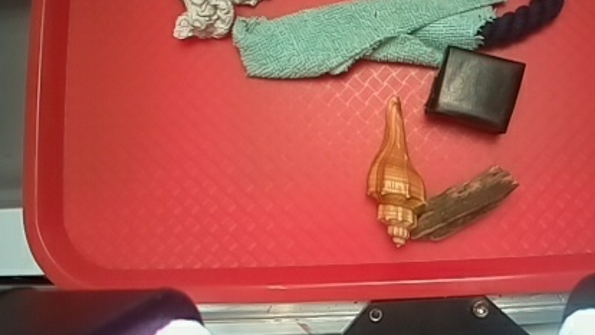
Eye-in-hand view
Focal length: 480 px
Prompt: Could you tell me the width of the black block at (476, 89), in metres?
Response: 0.047 metres

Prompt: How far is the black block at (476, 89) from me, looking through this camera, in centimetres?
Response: 26.7 centimetres

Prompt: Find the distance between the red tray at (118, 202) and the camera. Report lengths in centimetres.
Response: 29.0 centimetres

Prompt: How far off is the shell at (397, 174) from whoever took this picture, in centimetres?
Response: 26.6 centimetres

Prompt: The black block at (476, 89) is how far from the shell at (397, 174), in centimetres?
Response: 6.5 centimetres

